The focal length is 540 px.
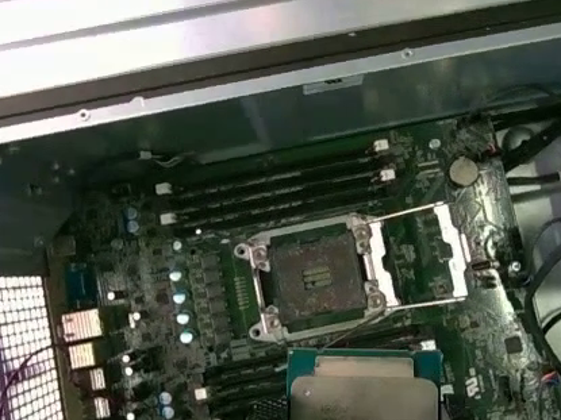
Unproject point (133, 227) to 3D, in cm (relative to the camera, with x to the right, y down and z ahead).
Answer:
(-9.8, 1.2, 36.9)

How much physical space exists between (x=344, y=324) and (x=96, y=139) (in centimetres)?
19.1

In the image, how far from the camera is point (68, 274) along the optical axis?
0.36 metres

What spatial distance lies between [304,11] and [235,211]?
16.3 cm

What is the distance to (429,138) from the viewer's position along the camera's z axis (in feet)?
1.21

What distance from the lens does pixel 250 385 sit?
35.6cm

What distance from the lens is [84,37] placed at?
0.41 meters

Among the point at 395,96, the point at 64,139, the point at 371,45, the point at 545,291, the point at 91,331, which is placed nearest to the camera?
the point at 371,45

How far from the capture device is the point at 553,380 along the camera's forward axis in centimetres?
32.7

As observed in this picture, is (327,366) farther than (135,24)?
No

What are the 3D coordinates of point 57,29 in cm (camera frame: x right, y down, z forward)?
(-16.6, -13.6, 41.7)

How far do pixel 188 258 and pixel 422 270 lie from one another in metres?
0.16

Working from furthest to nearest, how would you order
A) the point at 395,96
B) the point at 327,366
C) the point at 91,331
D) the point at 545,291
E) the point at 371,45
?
the point at 545,291, the point at 91,331, the point at 395,96, the point at 371,45, the point at 327,366

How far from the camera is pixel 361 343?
0.35 m

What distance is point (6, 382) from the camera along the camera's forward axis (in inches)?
10.95

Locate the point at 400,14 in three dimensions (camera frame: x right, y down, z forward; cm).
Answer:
(9.1, -14.9, 40.1)

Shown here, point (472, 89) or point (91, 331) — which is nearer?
point (472, 89)

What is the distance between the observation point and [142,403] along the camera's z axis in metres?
0.36

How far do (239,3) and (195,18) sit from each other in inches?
1.39

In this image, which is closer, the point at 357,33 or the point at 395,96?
the point at 357,33

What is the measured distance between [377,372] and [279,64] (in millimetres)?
132

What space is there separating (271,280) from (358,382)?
21.4cm

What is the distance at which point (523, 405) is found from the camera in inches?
13.58
